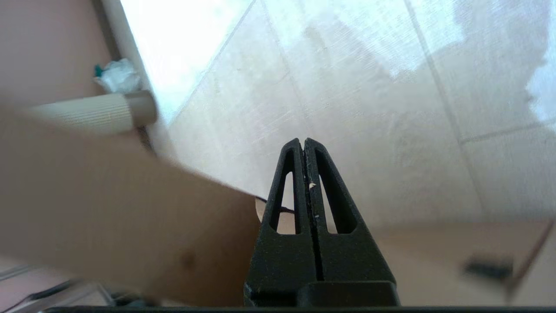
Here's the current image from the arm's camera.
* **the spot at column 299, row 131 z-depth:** 45 cm
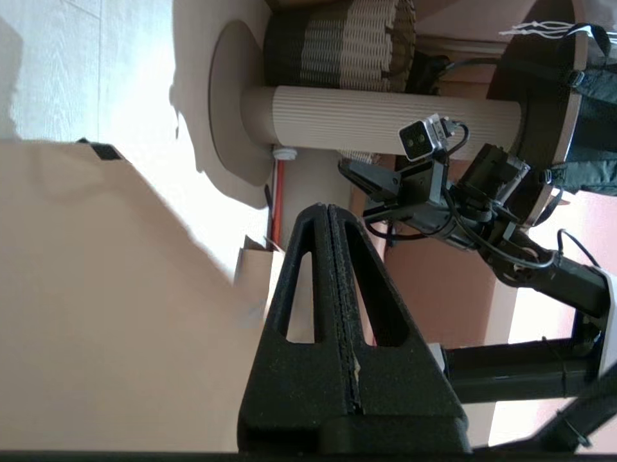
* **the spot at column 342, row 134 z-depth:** 113 cm
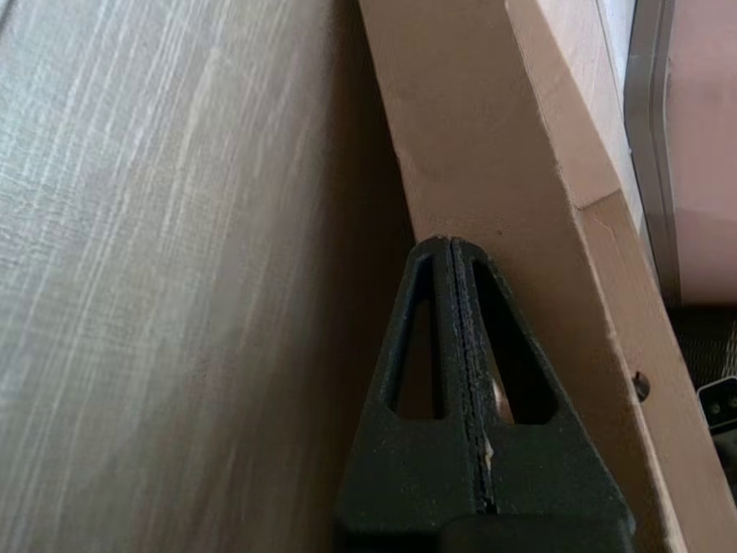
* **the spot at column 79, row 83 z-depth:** 12 cm
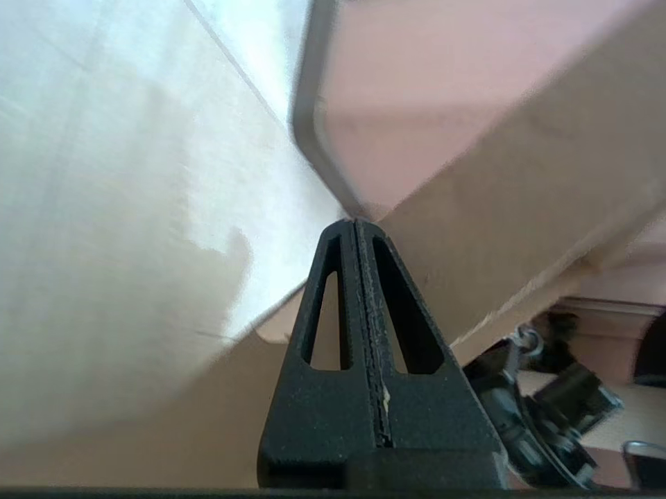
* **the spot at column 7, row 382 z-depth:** 29 cm
